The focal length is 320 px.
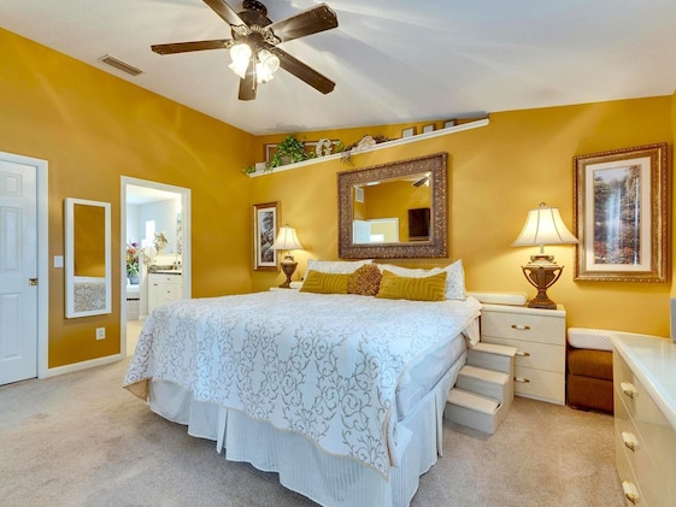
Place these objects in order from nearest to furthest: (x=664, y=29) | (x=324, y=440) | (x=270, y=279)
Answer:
1. (x=324, y=440)
2. (x=664, y=29)
3. (x=270, y=279)

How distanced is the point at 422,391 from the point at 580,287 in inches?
84.0

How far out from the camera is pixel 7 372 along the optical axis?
2.85 m

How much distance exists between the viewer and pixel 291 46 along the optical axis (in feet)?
8.71

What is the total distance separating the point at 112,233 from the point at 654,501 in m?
4.53

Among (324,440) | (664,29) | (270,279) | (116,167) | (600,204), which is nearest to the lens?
(324,440)

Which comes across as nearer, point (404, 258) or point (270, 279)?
point (404, 258)

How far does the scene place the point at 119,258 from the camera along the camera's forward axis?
11.9 feet

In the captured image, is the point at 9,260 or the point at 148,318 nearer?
the point at 148,318

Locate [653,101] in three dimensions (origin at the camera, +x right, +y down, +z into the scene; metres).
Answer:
(2.53, -1.22, 2.61)

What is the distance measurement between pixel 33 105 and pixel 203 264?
2399mm

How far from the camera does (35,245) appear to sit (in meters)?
3.02

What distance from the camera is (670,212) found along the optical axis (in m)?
2.52

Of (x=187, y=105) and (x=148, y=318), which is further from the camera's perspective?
(x=187, y=105)

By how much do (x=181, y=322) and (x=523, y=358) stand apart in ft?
8.81

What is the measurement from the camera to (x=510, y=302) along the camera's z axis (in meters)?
2.86

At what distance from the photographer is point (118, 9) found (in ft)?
8.11

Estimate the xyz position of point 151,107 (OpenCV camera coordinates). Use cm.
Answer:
(-230, -179, 385)

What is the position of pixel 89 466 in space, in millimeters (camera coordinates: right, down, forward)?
(-1391, 1192, 1751)

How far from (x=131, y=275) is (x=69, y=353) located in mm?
3778

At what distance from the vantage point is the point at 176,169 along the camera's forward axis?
4.13 metres

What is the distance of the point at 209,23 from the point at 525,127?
2.95 metres

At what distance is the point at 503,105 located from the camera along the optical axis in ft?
10.1
